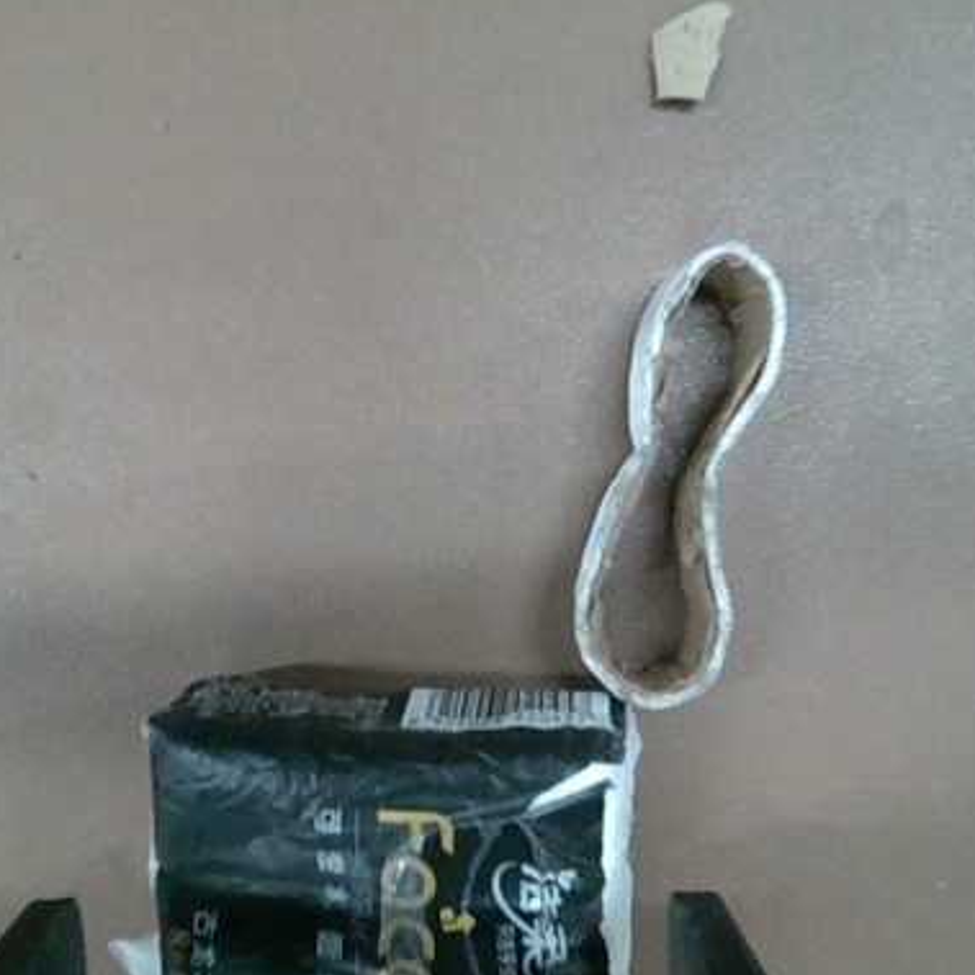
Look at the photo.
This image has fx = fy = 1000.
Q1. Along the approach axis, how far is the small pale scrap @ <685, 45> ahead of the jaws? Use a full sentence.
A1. The remaining forward travel before the fingers are even with the small pale scrap @ <685, 45> is 1.6 centimetres.

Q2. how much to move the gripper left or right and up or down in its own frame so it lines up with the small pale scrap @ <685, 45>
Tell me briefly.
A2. Go 5.1 centimetres to the right and 14.3 centimetres up.

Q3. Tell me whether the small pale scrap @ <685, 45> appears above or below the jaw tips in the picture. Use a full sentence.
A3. In the picture, the small pale scrap @ <685, 45> is above the jaw tips.

